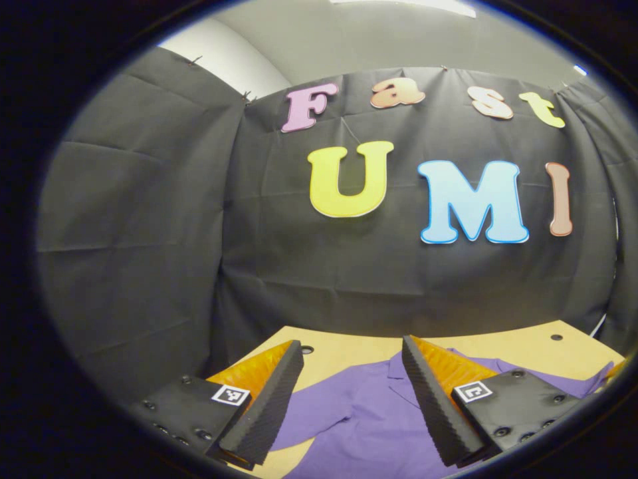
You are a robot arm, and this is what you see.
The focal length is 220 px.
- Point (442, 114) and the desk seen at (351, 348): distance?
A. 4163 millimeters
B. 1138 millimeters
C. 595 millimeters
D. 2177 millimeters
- B
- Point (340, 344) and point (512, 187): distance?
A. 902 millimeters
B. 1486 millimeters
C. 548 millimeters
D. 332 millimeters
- A
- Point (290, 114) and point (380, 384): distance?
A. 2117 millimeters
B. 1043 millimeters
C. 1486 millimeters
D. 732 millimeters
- C
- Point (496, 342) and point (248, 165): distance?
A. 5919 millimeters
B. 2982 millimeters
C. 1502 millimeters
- C
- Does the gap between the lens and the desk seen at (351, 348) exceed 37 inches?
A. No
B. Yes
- A
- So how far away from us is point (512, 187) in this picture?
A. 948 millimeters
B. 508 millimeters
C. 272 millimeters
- B
